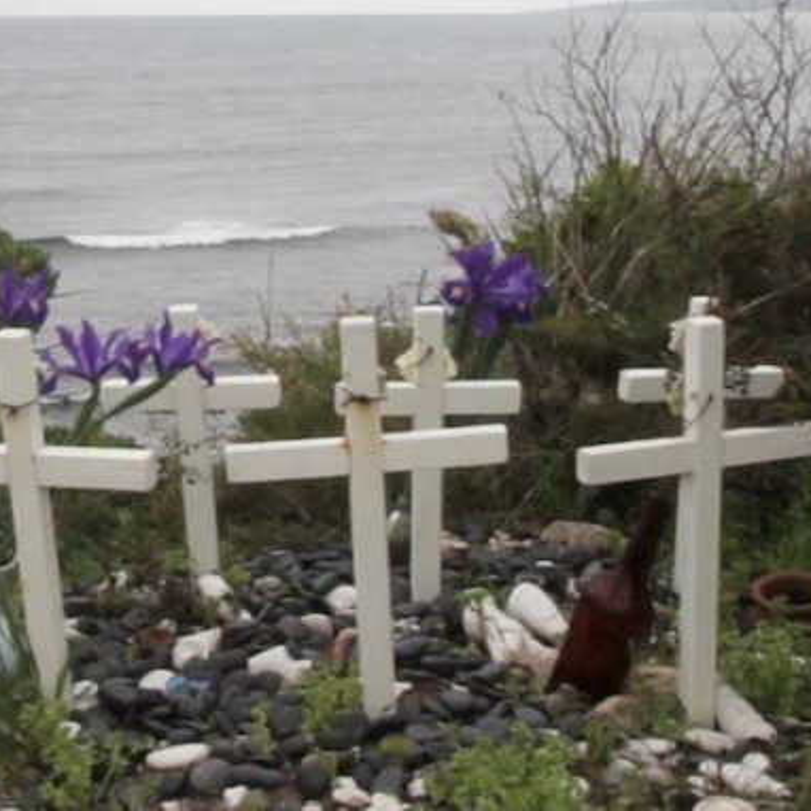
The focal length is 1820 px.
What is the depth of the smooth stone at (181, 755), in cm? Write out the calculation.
Edges: (143, 762), (210, 751)
Actual span: about 13.6 cm
Span in the image = sqrt((210 - 143)^2 + (762 - 751)^2) = 68 px
Depth = focal length * actual span / span in the image = 1820 * 13.6 / 68 = 364.0 cm
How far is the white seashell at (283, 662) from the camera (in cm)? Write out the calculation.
Edges: (250, 657), (310, 670)
Actual span: about 13.7 cm
Span in the image = sqrt((310 - 250)^2 + (670 - 657)^2) = 61 px
Depth = focal length * actual span / span in the image = 1820 * 13.7 / 61 = 408.8 cm
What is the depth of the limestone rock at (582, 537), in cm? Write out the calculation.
Edges: (540, 533), (625, 542)
Actual span: about 24.3 cm
Span in the image = sqrt((625 - 540)^2 + (542 - 533)^2) = 85 px
Depth = focal length * actual span / span in the image = 1820 * 24.3 / 85 = 520.3 cm
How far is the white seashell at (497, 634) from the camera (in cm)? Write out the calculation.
Edges: (465, 604), (520, 655)
Actual span: about 17.7 cm
Span in the image = sqrt((520 - 465)^2 + (655 - 604)^2) = 75 px
Depth = focal length * actual span / span in the image = 1820 * 17.7 / 75 = 429.5 cm
